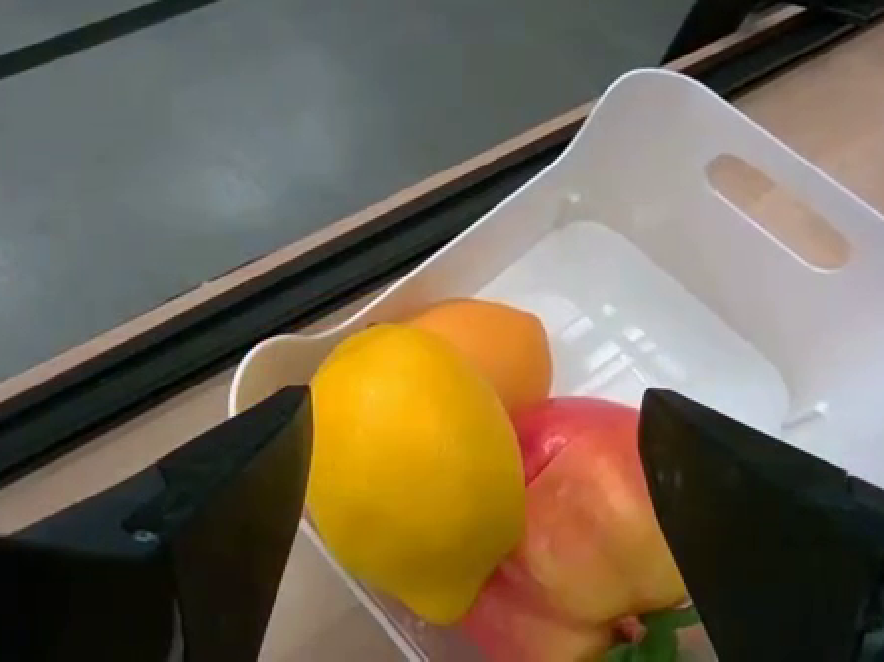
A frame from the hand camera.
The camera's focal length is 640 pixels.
### How far above or below the gripper's pointing line does the lemon at column 409, row 466 sit in the in-hand camera (cm)? Answer in a sentence.
It's 2.1cm down.

### The red-yellow fruit at column 597, row 524: lateral and vertical shift needed to align the TCP (cm)? Answer in a sentence.
The offset is 3.8cm to the right and 4.9cm down.

### By how much should the gripper move forward to bring its tips level with the white tray at column 875, row 326 (cm)? Tell me briefly.
Still 10.8cm.

### Is the white tray at column 875, row 326 sitting left or right of the fingertips? Tell me briefly.
My answer: right.

### Is the red-yellow fruit at column 597, row 524 still farther away than 1cm along the line the tool tip is pointing? Write 1 for yes and 0 for no.
1

### sideways offset the lemon at column 409, row 466 vs gripper
[cm] Answer in a sentence.
That's 0.9cm to the left.

